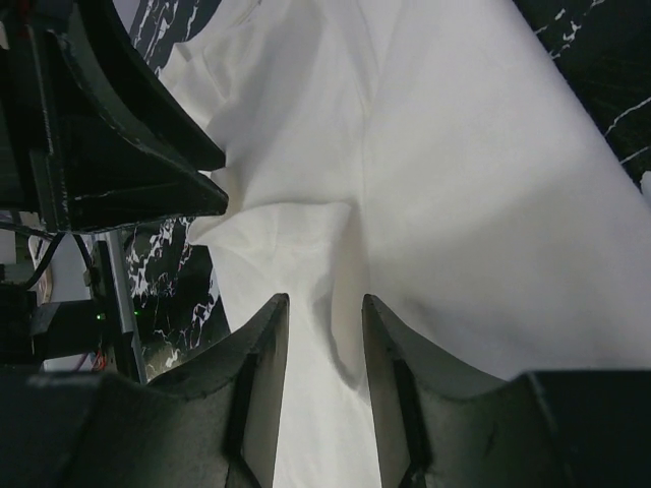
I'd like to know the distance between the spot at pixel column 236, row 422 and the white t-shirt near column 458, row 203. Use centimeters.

about 11.1 centimetres

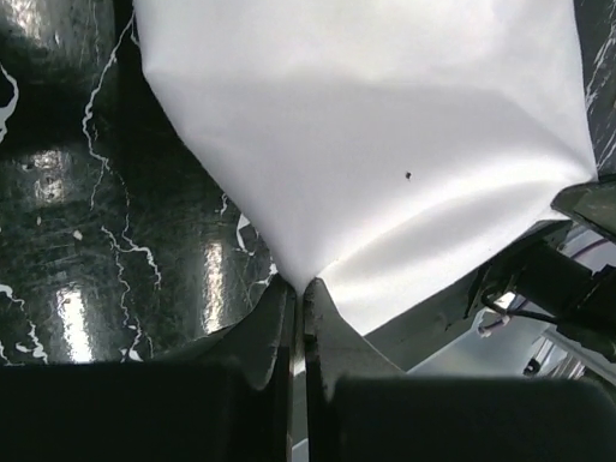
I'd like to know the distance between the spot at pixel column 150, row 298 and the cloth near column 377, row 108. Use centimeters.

about 13.2 centimetres

